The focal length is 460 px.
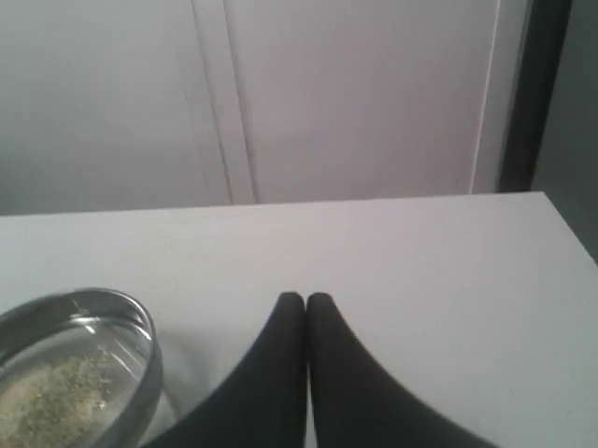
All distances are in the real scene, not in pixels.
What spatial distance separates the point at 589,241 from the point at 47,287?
2.152ft

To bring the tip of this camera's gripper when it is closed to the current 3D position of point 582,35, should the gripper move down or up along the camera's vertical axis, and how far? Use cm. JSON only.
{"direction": "up", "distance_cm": 28.1}

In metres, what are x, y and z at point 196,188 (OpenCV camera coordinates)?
(-0.229, -0.031, 1.047)

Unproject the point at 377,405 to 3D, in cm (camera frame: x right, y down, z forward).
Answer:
(1.2, 3.0, 6.9)

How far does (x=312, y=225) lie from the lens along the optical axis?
63.8 centimetres

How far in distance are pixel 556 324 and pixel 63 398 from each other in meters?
0.476

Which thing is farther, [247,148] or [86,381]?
[247,148]

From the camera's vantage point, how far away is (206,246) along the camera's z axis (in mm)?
609

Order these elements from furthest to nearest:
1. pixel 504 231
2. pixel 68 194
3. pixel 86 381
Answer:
1. pixel 68 194
2. pixel 504 231
3. pixel 86 381

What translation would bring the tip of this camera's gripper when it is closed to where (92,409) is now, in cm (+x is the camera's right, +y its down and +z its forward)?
(-16.6, 13.7, 25.7)

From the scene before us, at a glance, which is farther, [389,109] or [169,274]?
[389,109]

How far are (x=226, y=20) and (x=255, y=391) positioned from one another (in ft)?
2.791

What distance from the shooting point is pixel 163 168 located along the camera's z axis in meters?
1.015

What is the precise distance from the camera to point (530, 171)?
35.06 inches

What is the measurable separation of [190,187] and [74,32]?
377 millimetres

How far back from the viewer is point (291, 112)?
36.35 inches

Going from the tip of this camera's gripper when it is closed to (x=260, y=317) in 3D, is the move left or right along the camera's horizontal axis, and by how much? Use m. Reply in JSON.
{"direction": "left", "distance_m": 0.040}

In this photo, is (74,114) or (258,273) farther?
(74,114)

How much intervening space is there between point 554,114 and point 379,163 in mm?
330

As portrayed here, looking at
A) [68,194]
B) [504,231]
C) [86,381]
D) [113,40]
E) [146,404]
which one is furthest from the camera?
[68,194]

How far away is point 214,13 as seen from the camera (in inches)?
32.72

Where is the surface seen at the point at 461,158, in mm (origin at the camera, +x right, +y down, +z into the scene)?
(339, -90, 958)

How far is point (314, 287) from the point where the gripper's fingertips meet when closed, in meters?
0.423

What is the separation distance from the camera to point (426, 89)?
87.9cm

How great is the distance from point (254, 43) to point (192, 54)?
12.2 cm

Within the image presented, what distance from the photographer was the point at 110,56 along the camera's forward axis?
2.918 ft

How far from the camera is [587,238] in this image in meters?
0.572
